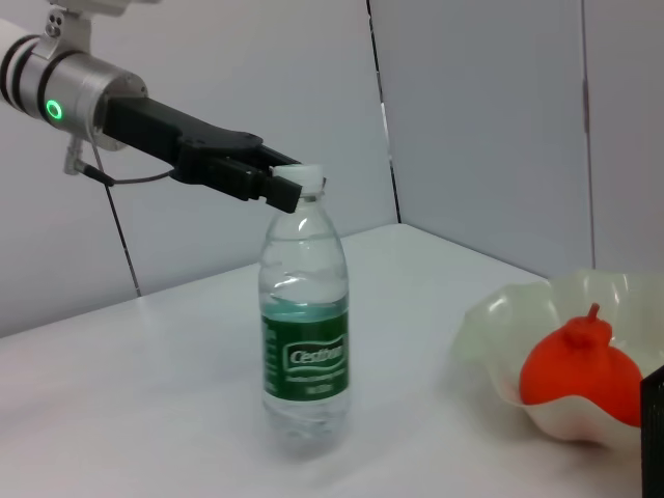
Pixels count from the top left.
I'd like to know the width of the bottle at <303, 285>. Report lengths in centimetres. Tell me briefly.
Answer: The bottle at <303, 285>: about 5.7 cm.
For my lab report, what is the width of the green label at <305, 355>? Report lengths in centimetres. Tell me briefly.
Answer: Probably around 5.7 cm.
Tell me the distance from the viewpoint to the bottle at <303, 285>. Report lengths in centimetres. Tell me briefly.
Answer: Roughly 40.5 cm from the viewpoint.
